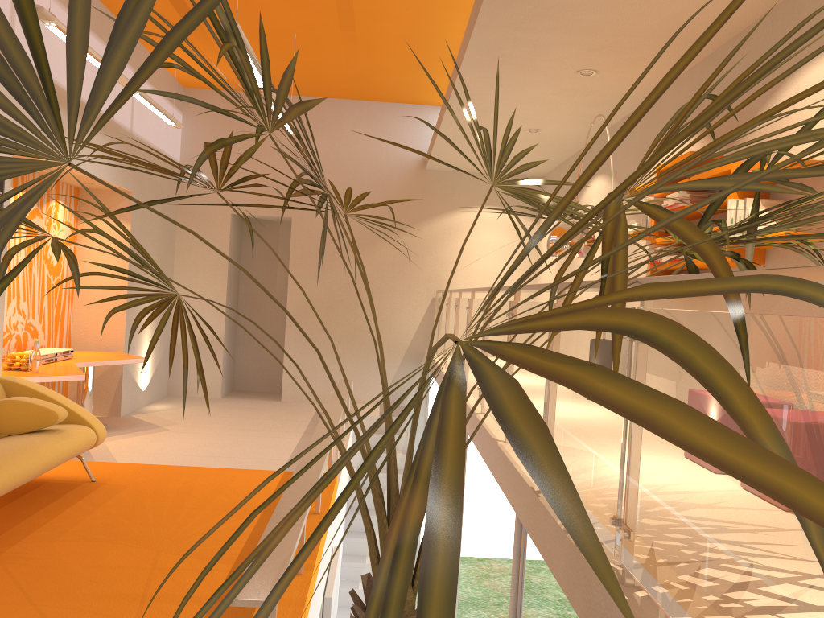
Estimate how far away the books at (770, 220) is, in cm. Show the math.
Endpoints: (745, 219), (796, 212)
Real span ≈ 26.9 cm
Span in pixels = √((796 − 745)² + (219 − 212)²) = 51 px
Focal length ≈ 710 px
Distance = focal length × real span ÷ span in pixels = 710 × 26.9 ÷ 51 = 374.5 cm
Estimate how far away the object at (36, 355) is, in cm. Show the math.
Endpoints: (37, 338), (34, 372)
Real span ≈ 28.6 cm
Span in pixels = √((37 − 34)² + (372 − 338)²) = 34 px
Distance = focal length × real span ÷ span in pixels = 710 × 28.6 ÷ 34 = 597.2 cm
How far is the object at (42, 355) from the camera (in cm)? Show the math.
Endpoints: (15, 354), (56, 354)
Real span ≈ 38.7 cm
Span in pixels = 56 − 15 = 41 px
Distance = focal length × real span ÷ span in pixels = 710 × 38.7 ÷ 41 = 670.2 cm
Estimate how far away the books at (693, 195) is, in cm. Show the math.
Endpoints: (667, 195), (712, 194)
Real span ≈ 31.0 cm
Span in pixels = √((712 − 667)² + (195 − 194)²) = 45 px
Distance = focal length × real span ÷ span in pixels = 710 × 31.0 ÷ 45 = 489.1 cm
